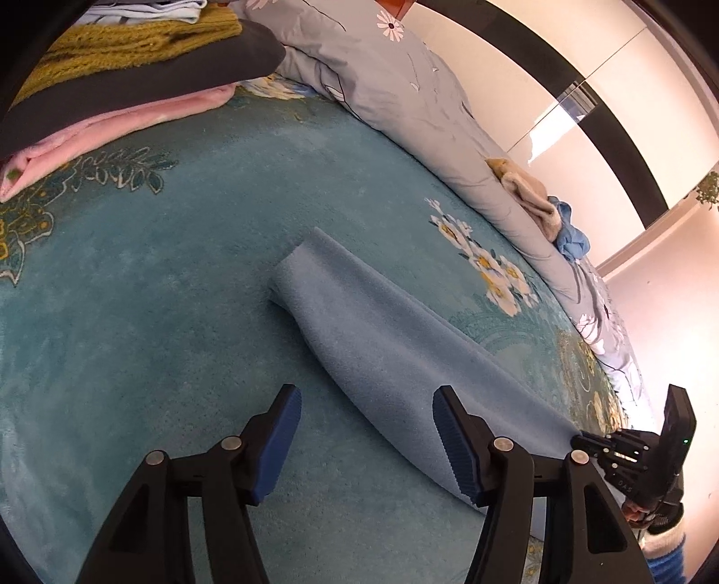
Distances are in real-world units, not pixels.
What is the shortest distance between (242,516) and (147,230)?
165 mm

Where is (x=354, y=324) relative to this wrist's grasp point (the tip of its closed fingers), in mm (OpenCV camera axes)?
(-6, -29, 31)

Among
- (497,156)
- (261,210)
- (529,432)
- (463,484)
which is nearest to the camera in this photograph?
(463,484)

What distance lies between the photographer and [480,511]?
0.147m

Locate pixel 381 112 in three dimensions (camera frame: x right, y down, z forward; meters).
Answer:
(0.027, -0.330, 0.360)

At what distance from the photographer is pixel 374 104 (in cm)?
35.4

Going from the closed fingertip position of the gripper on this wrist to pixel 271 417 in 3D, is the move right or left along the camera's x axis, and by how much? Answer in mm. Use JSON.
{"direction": "left", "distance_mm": 32}

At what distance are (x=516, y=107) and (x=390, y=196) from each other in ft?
5.259

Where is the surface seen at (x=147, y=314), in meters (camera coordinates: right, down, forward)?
(-0.110, 0.000, 0.107)

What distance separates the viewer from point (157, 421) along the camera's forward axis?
89 millimetres

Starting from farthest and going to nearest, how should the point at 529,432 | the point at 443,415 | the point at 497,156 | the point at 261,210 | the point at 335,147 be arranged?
the point at 497,156
the point at 335,147
the point at 529,432
the point at 261,210
the point at 443,415

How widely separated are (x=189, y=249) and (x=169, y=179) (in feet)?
0.242

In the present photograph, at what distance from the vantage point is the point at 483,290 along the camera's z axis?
30.1cm

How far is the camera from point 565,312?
455mm

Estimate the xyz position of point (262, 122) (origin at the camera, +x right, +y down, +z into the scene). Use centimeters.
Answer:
(-11.9, -22.4, 24.7)

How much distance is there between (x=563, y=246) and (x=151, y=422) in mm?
735

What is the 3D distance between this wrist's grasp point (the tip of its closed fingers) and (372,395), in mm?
17

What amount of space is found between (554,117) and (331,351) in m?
1.865

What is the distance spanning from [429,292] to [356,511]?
7.23 inches

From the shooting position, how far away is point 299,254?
0.538ft

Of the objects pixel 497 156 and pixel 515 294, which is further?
pixel 497 156

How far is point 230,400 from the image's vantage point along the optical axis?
11.4cm

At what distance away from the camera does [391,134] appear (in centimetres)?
38.2

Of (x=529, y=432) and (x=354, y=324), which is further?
(x=529, y=432)

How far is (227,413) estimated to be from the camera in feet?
0.361

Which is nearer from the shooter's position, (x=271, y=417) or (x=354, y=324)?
(x=271, y=417)

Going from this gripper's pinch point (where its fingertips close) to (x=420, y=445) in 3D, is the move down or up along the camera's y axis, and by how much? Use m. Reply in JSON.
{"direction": "down", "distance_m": 0.041}
